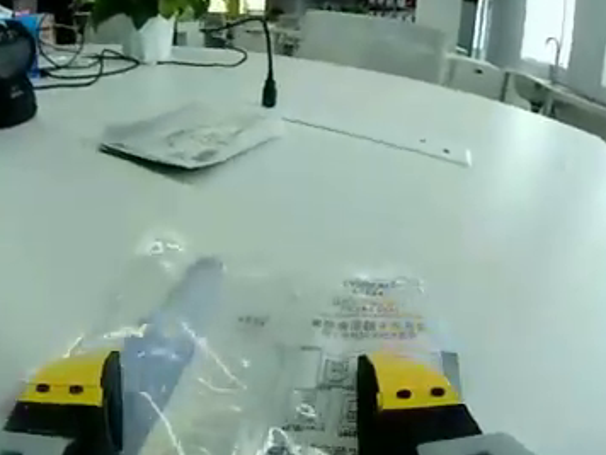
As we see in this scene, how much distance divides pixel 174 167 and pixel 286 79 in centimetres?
43.4

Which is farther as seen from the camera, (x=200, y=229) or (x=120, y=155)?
(x=120, y=155)

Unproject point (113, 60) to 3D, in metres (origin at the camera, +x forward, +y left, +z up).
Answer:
(0.757, 0.478, 0.421)

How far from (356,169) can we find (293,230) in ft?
0.386

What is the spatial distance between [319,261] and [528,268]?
0.481 ft

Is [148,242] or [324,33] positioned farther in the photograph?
[324,33]

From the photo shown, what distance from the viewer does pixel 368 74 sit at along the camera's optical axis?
82.4cm

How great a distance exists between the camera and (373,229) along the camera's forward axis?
0.234 m

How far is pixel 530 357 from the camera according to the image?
5.89 inches

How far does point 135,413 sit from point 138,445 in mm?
13

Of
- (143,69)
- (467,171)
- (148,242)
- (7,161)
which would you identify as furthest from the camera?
(143,69)

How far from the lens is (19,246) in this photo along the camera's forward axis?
167 mm

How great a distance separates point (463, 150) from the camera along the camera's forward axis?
399mm

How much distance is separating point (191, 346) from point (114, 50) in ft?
3.708

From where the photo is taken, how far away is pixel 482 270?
208 millimetres

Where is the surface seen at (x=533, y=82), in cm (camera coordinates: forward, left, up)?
(147.7, -121.9, 68.6)

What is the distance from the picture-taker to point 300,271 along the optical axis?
19.1 cm

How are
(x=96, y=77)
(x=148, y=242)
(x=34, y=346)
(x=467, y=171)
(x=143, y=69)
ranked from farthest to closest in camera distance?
1. (x=143, y=69)
2. (x=96, y=77)
3. (x=467, y=171)
4. (x=148, y=242)
5. (x=34, y=346)

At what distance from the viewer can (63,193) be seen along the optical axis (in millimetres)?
221

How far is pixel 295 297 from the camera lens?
0.568 feet

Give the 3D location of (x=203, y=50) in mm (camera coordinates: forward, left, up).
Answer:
(953, 288, 525)

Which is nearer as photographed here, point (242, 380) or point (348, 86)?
point (242, 380)

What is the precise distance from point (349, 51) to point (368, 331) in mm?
1008
